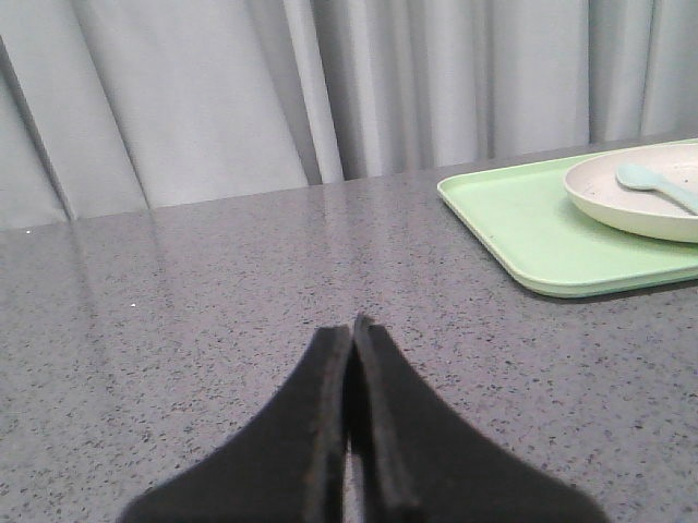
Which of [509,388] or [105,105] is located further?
[105,105]

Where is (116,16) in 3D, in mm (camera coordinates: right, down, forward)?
(-246, -232, 567)

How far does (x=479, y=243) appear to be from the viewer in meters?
0.41

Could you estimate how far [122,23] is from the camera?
569 millimetres

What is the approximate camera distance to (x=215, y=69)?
0.59 m

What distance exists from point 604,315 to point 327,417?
0.26m

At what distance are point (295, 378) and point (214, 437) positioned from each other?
0.581ft

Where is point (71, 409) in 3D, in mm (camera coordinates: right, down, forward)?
(-145, 90, 282)

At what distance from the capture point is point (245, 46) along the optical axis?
1.921 ft

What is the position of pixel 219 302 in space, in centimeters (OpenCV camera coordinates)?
(-9.2, 4.6, 37.8)

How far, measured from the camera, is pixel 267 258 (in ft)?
1.46

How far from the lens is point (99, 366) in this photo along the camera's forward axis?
31.8cm

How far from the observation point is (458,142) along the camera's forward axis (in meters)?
0.64

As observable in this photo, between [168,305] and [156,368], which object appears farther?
[168,305]

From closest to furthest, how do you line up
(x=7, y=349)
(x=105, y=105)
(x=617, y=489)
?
(x=617, y=489), (x=7, y=349), (x=105, y=105)

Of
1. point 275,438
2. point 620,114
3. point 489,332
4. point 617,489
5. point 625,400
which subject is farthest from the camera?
point 620,114

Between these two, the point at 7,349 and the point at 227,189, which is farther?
the point at 227,189

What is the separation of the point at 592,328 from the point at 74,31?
566 mm

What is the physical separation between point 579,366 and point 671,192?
0.834ft

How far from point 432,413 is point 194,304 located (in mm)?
328

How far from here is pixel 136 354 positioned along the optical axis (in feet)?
1.07

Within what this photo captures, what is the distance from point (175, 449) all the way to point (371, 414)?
19.3 cm

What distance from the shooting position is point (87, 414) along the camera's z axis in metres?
0.27
